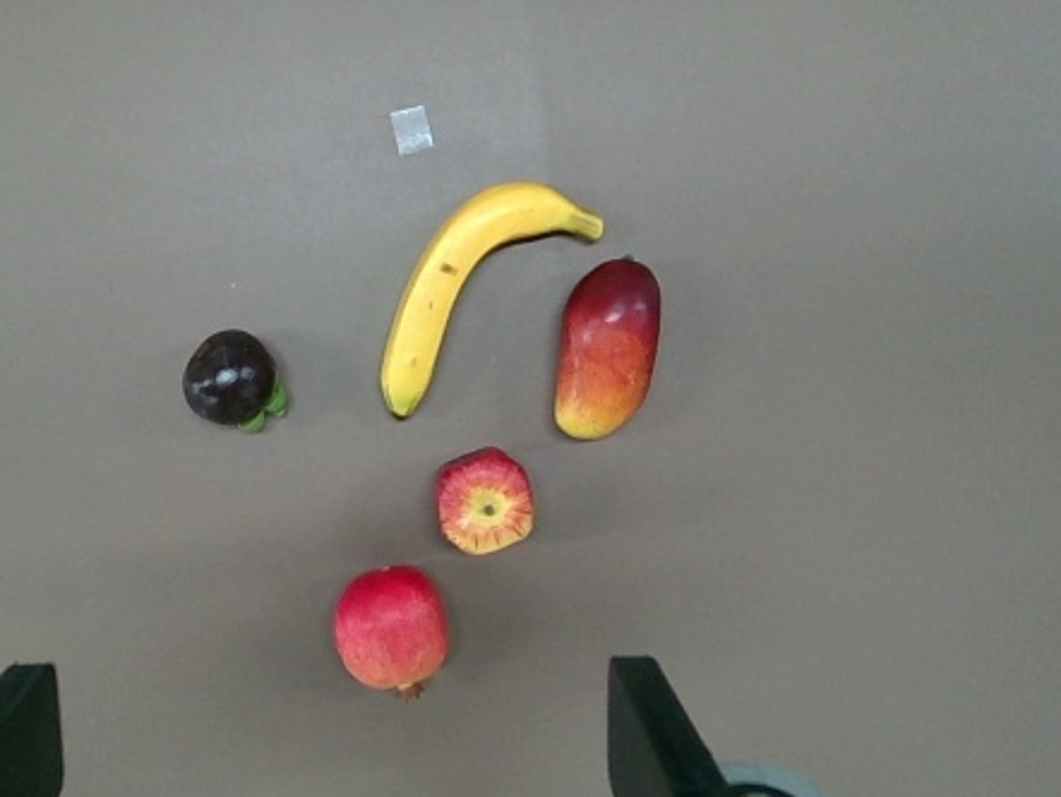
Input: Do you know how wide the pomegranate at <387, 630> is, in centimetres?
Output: around 7.4 centimetres
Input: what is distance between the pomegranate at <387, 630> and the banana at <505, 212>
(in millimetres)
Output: around 281 millimetres
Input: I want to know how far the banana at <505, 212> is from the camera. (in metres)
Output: around 0.614 metres
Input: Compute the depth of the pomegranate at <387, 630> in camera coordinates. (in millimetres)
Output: around 597 millimetres
